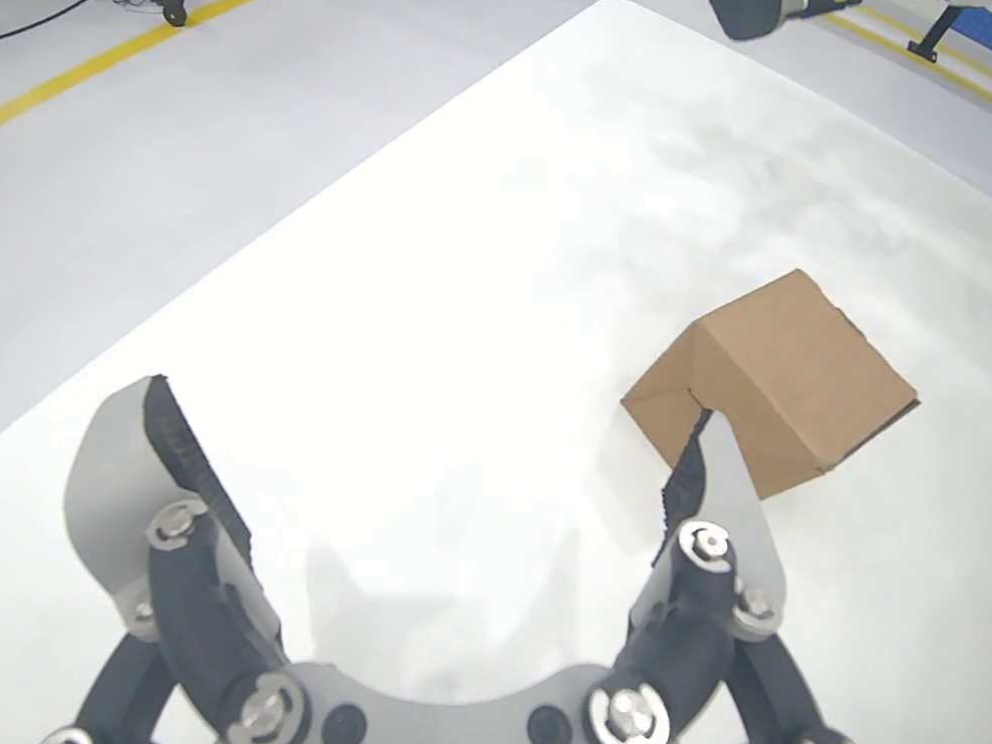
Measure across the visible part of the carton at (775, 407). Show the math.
Physical span ≈ 8.1 cm
Edges: (705, 314), (825, 473)
Apparent span = √((825 - 705)² + (473 - 314)²) = 199 px
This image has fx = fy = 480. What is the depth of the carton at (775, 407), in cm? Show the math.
Depth = focal length · physical span / apparent span = 480 · 8.1 / 199 = 19.5 cm
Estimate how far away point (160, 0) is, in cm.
150.1
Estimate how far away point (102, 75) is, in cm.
139.1
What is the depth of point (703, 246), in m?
0.357
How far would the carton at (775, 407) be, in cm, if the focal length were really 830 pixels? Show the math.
Depth = focal length · physical span / apparent span = 830 · 8.1 / 199 = 33.8 cm
